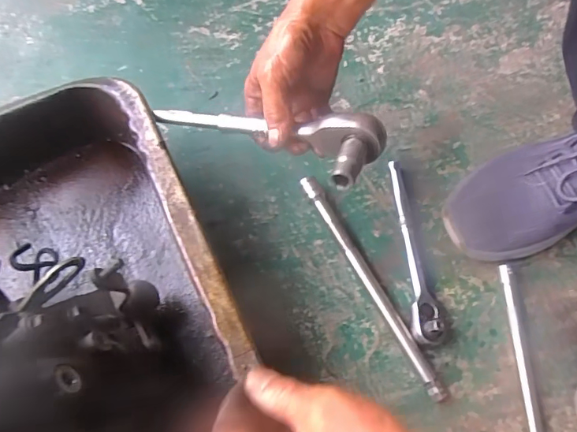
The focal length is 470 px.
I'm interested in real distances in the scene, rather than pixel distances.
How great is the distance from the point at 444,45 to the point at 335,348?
1.302ft

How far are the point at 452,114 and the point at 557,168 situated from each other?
14.7cm

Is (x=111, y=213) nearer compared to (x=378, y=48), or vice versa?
(x=111, y=213)

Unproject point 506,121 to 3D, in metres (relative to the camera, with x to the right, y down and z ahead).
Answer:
(0.252, -0.110, 0.542)

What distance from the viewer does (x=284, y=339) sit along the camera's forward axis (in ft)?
1.50

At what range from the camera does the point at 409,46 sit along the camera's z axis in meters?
0.59

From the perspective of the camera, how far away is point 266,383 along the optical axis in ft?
0.87

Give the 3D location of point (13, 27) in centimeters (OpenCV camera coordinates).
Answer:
(-36.8, -25.2, 62.8)

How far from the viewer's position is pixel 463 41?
588mm

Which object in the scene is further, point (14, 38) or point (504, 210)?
point (14, 38)

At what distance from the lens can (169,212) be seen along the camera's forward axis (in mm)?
401

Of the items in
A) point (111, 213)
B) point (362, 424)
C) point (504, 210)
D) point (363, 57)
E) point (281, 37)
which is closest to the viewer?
point (362, 424)

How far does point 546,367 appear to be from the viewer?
0.44 metres

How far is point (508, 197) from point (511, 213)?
16 mm

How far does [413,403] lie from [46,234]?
41.2cm

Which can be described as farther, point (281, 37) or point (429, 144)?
point (429, 144)

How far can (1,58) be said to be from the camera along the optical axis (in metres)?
0.61

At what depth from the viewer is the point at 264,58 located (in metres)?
0.38

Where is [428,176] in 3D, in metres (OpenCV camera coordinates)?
(0.155, -0.044, 0.521)

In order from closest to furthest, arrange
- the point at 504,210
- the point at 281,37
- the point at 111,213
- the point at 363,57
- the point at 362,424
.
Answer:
the point at 362,424
the point at 281,37
the point at 504,210
the point at 111,213
the point at 363,57

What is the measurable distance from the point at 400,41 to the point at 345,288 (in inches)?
12.93

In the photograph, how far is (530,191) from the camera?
44.6cm

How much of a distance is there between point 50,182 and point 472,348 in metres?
0.48
